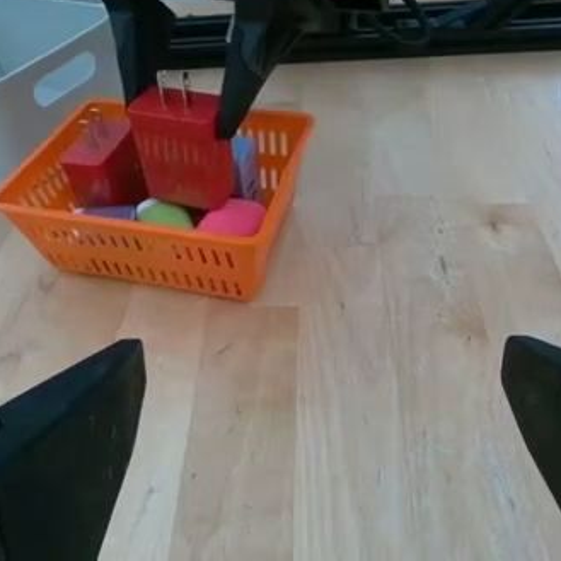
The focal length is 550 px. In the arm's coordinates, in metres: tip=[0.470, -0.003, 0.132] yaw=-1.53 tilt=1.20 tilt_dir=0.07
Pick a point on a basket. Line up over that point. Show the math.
Basket: pixel (142, 253)
Going straight down, the gripper lands: below the image
Offset right in the image ≈ -0.084 m
Offset up in the image ≈ 0.148 m
Image right, in the arm's axes = (cos(yaw), sin(yaw)) = (cos(-1.53), sin(-1.53)) = (0.041, -0.999)
Image up, in the arm's axes = (-sin(yaw), cos(yaw)) = (0.999, 0.041)
Move = offset right * image right + offset up * image up = -0.084 * (0.041, -0.999) + 0.148 * (0.999, 0.041) = (0.144, 0.090) m
Goal = tip + move = (0.470, -0.003) + (0.144, 0.090) = (0.614, 0.087) m
Length of the move = sqrt(0.144^2 + 0.090^2) = 0.170 m
Lined up already (within 0.02 m)? 0.170 >= 0.02, so no
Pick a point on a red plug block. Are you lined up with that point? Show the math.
Red plug block: pixel (185, 154)
Going straight down, the gripper lands: below the image
Offset right in the image ≈ -0.060 m
Offset up in the image ≈ 0.185 m
Image right, in the arm's axes = (cos(yaw), sin(yaw)) = (cos(-1.53), sin(-1.53)) = (0.041, -0.999)
Image up, in the arm's axes = (-sin(yaw), cos(yaw)) = (0.999, 0.041)
Move = offset right * image right + offset up * image up = -0.060 * (0.041, -0.999) + 0.185 * (0.999, 0.041) = (0.182, 0.068) m
Goal = tip + move = (0.470, -0.003) + (0.182, 0.068) = (0.652, 0.065) m
Length of the move = sqrt(0.182^2 + 0.068^2) = 0.194 m
Lined up (within 0.02 m)? 0.194 >= 0.02, so no
